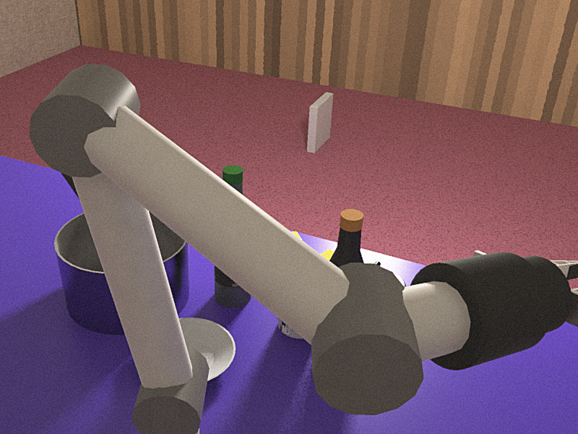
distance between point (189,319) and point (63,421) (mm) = 228
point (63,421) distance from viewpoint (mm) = 823
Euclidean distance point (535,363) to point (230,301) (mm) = 471
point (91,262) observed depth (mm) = 1087
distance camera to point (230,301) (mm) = 1026
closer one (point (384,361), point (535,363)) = point (384,361)
